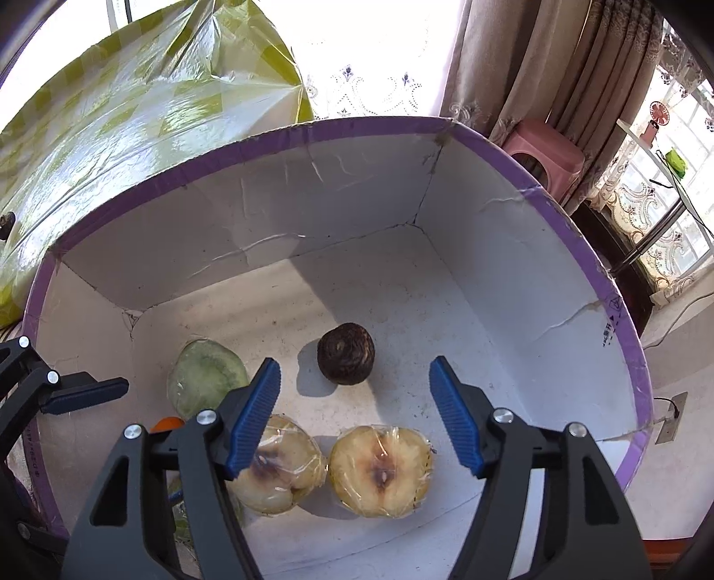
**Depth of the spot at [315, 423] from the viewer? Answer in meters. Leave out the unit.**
0.171

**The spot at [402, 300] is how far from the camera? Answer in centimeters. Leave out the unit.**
21.7

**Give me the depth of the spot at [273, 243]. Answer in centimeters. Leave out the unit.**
20.9

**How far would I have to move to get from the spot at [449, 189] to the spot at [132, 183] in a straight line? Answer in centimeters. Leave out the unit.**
22.8

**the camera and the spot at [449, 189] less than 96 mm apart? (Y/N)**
N

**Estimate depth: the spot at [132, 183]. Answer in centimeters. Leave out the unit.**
12.1

